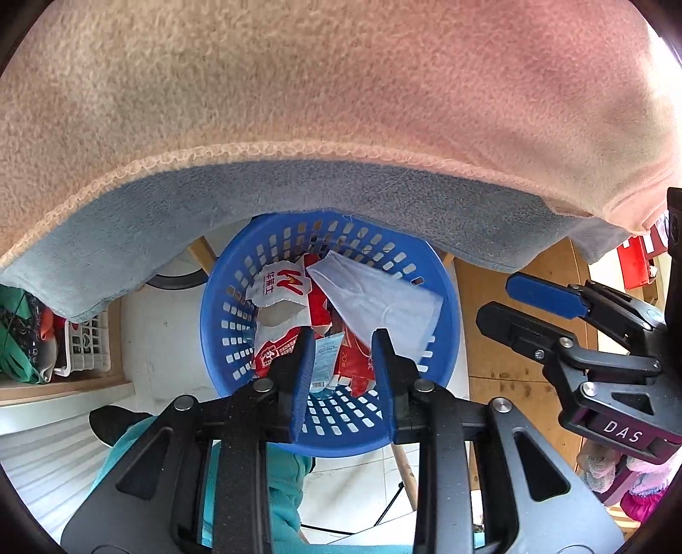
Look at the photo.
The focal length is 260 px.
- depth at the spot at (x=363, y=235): 30cm
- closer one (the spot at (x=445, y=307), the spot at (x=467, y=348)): the spot at (x=445, y=307)
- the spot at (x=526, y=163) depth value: 7cm
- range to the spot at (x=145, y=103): 3cm
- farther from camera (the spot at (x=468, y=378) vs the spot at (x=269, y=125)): the spot at (x=468, y=378)
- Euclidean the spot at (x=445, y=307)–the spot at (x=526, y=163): 21cm
